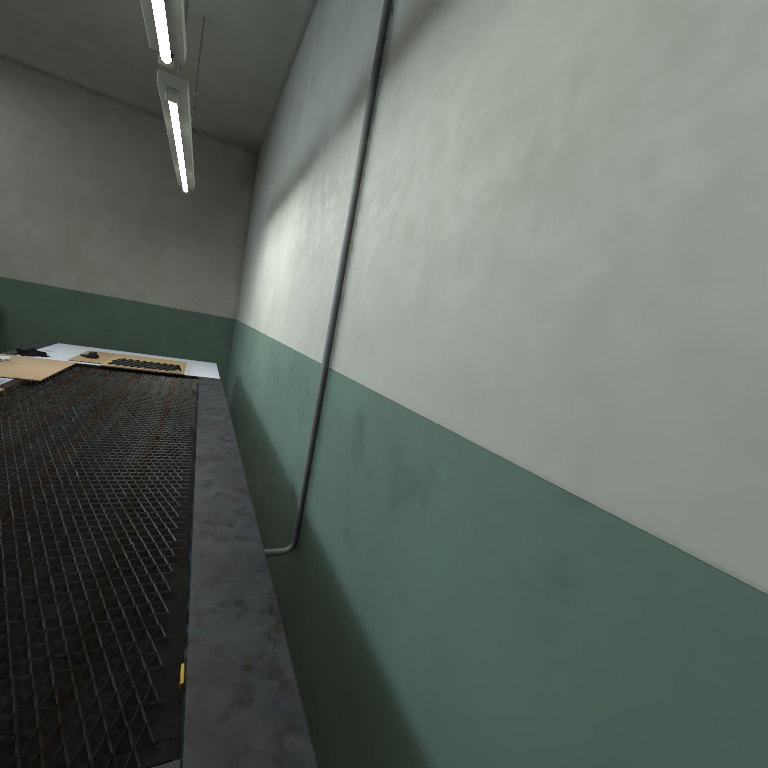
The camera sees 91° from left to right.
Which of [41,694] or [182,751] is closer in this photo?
[182,751]

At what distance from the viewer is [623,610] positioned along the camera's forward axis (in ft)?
0.993

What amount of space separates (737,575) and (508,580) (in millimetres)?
208

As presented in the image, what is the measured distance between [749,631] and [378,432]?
21.50 inches

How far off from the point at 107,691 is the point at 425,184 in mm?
883

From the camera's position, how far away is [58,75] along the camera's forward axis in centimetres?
297.9

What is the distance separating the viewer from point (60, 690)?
46.5 centimetres

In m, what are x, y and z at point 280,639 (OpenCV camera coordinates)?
(-0.155, 0.383, 0.561)

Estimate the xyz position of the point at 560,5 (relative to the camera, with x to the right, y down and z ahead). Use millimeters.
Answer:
(207, -443, 438)

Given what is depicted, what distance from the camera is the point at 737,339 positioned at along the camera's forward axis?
0.260m

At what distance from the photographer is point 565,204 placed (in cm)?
40.0

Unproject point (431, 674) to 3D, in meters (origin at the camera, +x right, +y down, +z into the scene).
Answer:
(0.064, 0.391, 0.503)

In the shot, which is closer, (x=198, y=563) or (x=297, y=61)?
(x=198, y=563)

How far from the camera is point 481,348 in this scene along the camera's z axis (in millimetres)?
492

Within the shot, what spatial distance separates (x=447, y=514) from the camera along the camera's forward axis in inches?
20.14

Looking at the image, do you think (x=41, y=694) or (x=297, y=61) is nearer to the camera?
(x=41, y=694)

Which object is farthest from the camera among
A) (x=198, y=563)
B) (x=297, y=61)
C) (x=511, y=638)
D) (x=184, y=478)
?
(x=297, y=61)

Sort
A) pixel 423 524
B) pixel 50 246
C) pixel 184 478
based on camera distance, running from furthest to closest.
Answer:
pixel 50 246 > pixel 184 478 > pixel 423 524

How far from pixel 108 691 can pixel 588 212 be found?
0.794 m

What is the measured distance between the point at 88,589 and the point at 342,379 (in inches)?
23.74

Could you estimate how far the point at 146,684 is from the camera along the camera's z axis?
1.612 feet

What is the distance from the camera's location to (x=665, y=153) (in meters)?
0.316

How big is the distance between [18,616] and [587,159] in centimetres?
95.6
